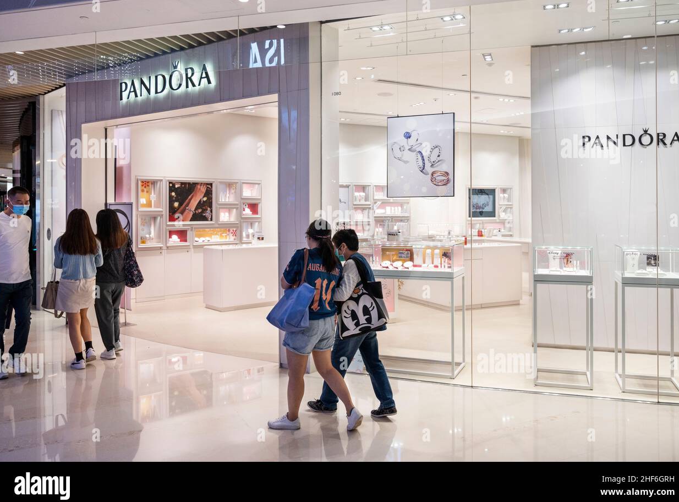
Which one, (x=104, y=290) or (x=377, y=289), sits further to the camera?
(x=104, y=290)

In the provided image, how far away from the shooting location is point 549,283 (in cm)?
495

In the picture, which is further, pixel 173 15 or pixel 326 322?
pixel 173 15

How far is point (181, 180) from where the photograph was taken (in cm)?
999

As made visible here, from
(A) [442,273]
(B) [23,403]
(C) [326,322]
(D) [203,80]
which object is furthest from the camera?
(D) [203,80]

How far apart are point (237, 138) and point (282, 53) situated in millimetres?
5437

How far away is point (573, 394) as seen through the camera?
4552 mm

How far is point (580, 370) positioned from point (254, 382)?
301 cm

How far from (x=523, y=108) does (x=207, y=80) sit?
3566 millimetres

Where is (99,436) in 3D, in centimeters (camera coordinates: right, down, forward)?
(-160, 124, 370)

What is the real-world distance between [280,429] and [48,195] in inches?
281

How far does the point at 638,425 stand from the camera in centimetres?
387

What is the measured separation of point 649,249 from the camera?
4602mm

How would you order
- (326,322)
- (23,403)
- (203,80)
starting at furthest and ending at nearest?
(203,80) > (23,403) > (326,322)

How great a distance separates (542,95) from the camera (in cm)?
592

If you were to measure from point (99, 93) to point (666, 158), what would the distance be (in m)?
7.04

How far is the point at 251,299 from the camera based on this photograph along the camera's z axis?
8903 millimetres

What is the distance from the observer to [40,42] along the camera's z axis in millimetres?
6202

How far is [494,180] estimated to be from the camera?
6757 mm

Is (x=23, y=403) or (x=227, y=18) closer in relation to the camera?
(x=23, y=403)

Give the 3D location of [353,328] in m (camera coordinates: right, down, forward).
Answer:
(0.10, 0.54, 3.89)

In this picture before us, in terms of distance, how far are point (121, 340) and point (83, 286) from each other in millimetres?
1586

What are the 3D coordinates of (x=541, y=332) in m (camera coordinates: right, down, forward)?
(2.00, 0.81, 5.45)
